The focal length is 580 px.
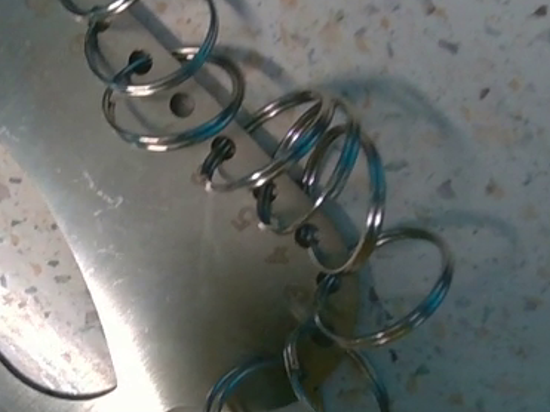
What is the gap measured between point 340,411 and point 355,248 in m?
0.030

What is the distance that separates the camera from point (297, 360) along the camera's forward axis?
103 mm

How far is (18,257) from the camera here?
105 mm

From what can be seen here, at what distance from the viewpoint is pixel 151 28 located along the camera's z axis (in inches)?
3.94

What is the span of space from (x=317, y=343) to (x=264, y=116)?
1.59 inches

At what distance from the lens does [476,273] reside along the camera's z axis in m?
0.101

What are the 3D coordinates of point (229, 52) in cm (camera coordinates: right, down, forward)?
(-0.8, -2.6, 10.0)

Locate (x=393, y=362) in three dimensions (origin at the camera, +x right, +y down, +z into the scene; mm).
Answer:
(21, 28, 103)

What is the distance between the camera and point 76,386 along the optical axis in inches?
4.19

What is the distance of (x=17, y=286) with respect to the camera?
0.105m

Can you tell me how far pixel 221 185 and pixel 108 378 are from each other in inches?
1.68

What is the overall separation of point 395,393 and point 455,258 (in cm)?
2.6

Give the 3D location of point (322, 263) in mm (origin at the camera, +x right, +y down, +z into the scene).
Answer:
(8, 10, 101)

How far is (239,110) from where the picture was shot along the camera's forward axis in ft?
0.329

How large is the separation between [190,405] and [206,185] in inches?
1.62

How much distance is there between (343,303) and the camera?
0.102 m

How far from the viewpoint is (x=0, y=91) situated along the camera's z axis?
10.1 centimetres

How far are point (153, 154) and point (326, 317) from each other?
42mm
